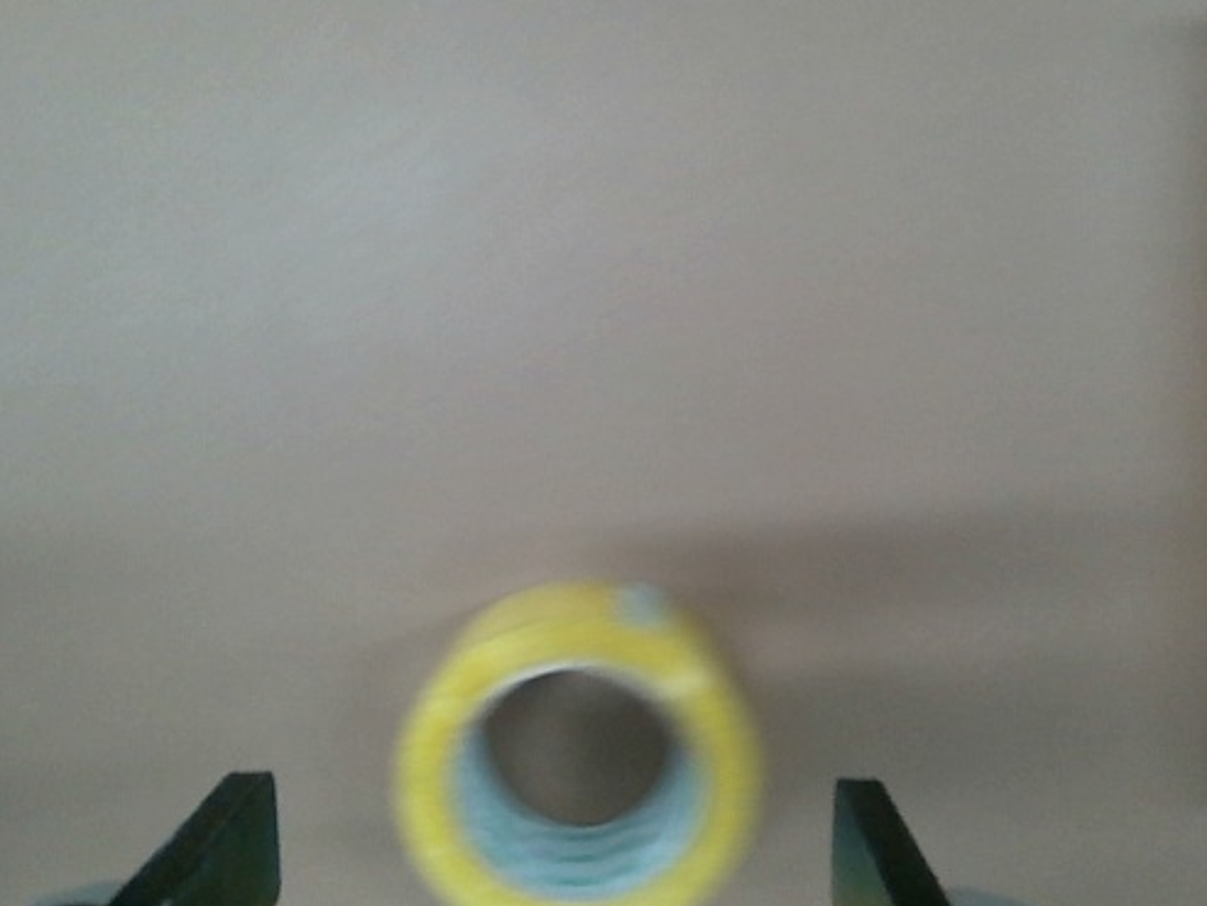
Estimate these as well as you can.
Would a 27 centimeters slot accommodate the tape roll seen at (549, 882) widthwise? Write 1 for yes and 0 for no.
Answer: 1
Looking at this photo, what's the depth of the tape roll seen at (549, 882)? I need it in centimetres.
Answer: ~30.0 centimeters
